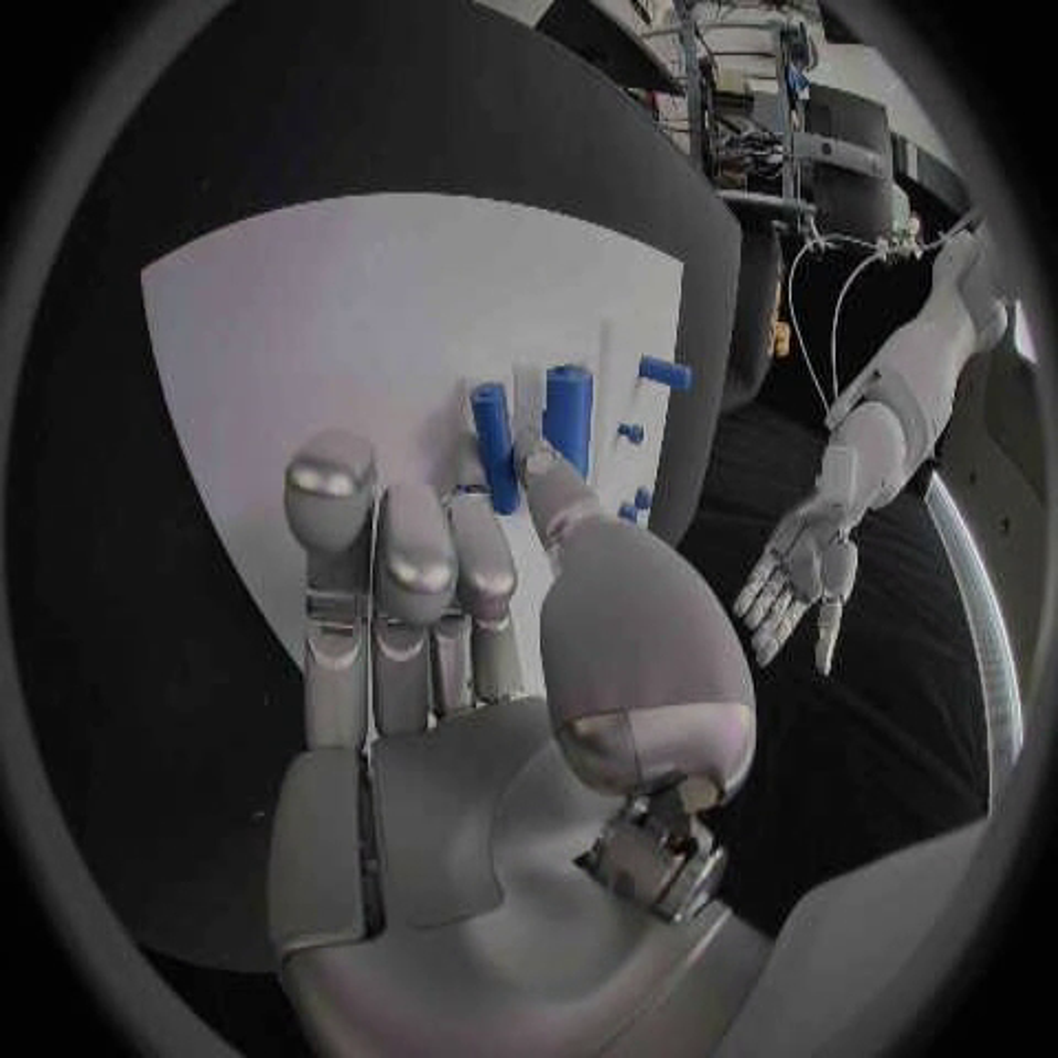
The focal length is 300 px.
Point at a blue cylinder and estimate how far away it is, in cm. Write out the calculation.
Position in the image: (567, 413)
Edge pixels: (543, 420), (589, 422)
Span in pixels = √((589 - 543)² + (422 - 420)²) = 46 px
True span ≈ 2.4 cm
Depth = focal length · true span / span in pixels = 300 · 2.4 / 46 = 15.7 cm
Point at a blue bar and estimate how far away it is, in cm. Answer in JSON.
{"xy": [677, 375], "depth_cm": 19.9}
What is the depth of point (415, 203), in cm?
8.7
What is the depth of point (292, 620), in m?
0.111
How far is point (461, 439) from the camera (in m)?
0.143
